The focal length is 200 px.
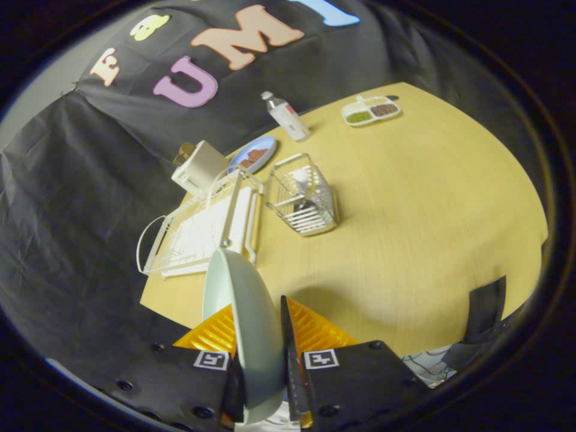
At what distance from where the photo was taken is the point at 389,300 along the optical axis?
18.2 cm

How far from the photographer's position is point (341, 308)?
20.6cm

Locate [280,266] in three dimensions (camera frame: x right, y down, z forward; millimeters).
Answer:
(-11, 90, 295)

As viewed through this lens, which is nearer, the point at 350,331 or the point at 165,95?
the point at 350,331

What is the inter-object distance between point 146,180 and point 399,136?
1.201 m

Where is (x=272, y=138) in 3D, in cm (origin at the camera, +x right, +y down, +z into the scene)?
(-4.7, -29.2, 60.3)

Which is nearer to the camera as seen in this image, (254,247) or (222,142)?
(254,247)

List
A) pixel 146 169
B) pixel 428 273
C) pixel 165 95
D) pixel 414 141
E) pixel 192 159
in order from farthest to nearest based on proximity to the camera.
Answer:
pixel 146 169 > pixel 165 95 > pixel 192 159 > pixel 414 141 > pixel 428 273

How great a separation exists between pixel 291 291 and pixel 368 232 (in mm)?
142

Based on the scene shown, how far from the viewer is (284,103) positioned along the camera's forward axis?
0.436 metres

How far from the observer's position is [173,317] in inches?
14.51

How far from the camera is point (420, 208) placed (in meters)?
0.230

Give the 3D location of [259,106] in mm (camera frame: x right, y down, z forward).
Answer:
(-116, -578, 765)

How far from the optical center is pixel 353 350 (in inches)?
2.46

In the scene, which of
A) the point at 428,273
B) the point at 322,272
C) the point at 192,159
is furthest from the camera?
the point at 192,159

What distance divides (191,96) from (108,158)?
61.0cm

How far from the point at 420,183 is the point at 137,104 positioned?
1.293 meters

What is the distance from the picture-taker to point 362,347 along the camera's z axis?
0.207 ft

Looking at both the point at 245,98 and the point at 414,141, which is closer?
the point at 414,141

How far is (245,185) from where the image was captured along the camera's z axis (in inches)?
20.71

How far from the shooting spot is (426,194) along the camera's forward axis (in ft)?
0.776

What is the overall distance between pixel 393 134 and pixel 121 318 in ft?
4.295

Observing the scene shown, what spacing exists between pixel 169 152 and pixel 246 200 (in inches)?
36.06
